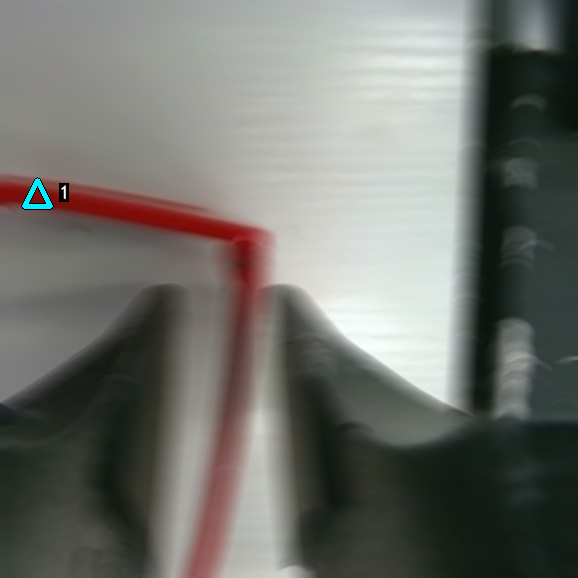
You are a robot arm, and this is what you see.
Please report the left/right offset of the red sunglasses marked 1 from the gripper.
left: 0.042 m
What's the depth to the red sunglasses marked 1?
0.138 m
